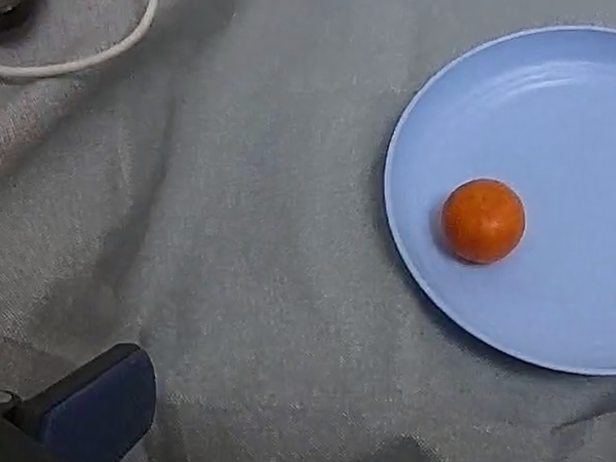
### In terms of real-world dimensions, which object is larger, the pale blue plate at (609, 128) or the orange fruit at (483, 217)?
the pale blue plate

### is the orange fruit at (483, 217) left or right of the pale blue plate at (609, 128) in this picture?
left

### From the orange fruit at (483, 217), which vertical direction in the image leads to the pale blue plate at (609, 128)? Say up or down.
up

